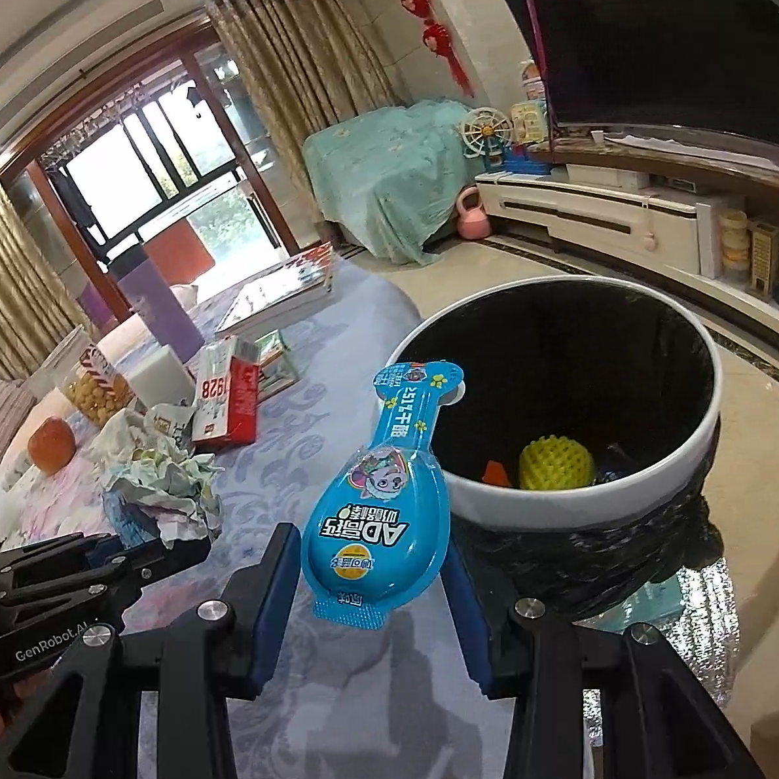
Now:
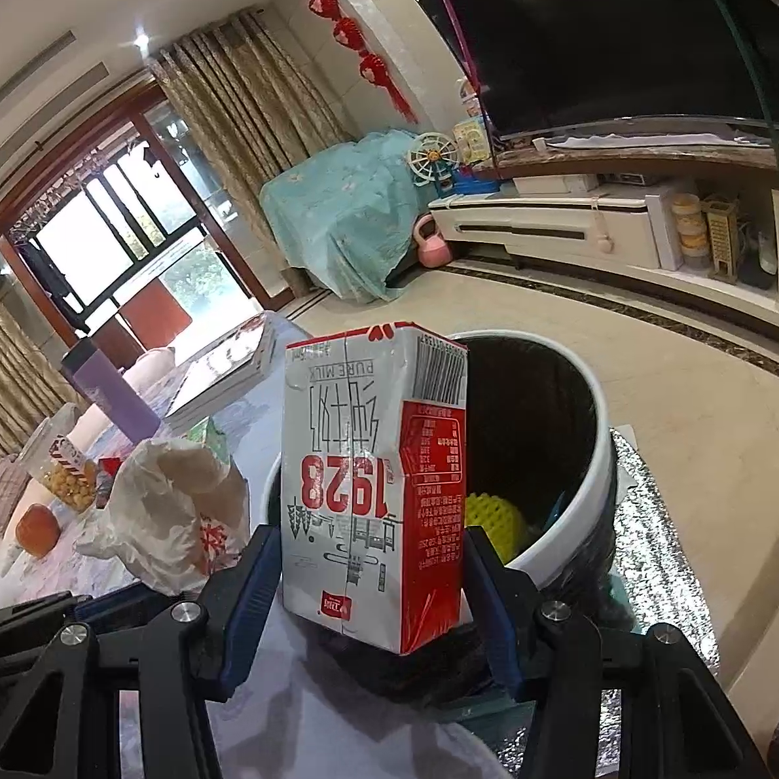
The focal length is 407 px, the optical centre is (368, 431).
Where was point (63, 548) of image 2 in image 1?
[80, 465]
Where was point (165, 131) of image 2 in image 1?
[212, 74]
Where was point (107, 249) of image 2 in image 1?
[137, 184]
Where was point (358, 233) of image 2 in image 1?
[401, 194]
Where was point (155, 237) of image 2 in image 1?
[187, 177]
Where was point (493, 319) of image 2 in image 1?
hidden
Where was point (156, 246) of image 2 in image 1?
[187, 186]
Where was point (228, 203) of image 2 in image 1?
[267, 151]
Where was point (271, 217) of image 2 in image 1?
[312, 169]
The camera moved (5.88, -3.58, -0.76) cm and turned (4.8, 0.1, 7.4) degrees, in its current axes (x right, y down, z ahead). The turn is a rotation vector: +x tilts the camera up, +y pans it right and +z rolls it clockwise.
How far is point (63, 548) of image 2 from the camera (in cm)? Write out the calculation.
Match in image 1: (80, 465)
Lens distortion: too large to triangulate
Estimated depth ≈ 43.6 cm
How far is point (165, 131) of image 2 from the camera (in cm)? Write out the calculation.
Match in image 1: (212, 74)
Lens distortion: too large to triangulate
Estimated depth ≈ 180.5 cm
